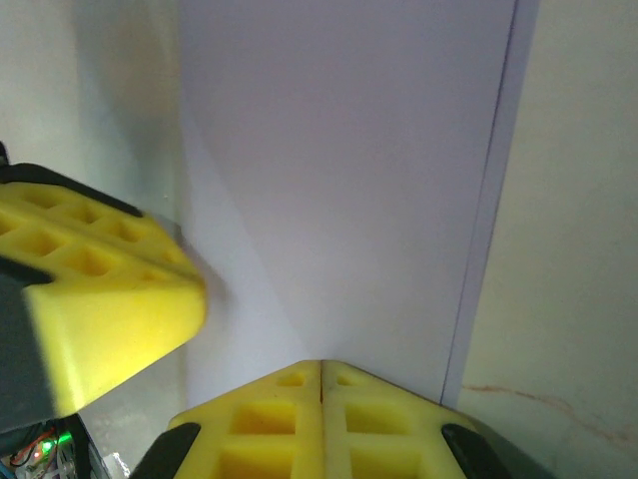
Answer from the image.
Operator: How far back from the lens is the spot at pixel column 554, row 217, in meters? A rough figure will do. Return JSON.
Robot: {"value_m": 0.06}
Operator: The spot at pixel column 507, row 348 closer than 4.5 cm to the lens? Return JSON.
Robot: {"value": false}
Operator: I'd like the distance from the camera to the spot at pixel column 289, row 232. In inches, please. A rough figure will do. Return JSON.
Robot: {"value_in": 4}
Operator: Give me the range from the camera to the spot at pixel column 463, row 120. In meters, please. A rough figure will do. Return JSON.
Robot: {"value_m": 0.06}
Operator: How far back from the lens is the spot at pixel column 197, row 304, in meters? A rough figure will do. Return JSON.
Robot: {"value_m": 0.11}
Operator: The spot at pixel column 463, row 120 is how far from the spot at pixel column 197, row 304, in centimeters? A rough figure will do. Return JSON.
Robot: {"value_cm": 8}
